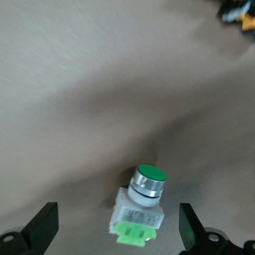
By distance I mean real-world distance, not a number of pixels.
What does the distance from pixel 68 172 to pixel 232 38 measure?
0.173 metres

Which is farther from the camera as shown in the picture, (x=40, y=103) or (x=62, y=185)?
(x=62, y=185)

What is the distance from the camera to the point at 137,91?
16.4 cm

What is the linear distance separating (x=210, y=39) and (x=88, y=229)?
0.653 ft

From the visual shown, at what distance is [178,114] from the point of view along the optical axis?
0.173m

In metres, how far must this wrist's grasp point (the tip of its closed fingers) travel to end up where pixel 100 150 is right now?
0.049

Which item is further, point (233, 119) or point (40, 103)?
point (233, 119)

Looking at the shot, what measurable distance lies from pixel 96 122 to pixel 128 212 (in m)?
0.076

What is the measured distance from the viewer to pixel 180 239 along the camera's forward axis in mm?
215

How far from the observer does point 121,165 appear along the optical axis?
0.596 feet

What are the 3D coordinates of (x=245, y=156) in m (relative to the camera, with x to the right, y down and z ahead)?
(0.113, 0.028, 0.193)

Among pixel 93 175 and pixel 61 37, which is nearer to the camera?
pixel 61 37

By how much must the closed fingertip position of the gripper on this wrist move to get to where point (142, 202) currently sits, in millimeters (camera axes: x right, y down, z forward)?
(18, -3, 1)

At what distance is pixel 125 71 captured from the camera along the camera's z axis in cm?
15.8

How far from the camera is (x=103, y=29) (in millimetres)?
148

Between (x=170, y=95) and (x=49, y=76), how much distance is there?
0.312ft

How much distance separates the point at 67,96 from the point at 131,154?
0.071 m

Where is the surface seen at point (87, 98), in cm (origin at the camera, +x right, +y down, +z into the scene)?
(-3.1, -2.3, 16.2)

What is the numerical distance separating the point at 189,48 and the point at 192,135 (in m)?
0.073

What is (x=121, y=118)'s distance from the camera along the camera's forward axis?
0.554 ft

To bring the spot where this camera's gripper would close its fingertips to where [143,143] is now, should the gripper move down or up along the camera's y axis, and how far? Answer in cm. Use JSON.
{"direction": "up", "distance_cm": 5.0}

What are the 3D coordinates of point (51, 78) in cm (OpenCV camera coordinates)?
(-5.6, -3.7, 15.4)

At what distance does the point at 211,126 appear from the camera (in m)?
0.179

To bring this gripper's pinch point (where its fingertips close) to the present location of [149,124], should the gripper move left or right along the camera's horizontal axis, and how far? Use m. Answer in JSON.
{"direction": "right", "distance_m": 0.025}

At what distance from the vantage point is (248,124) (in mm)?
183
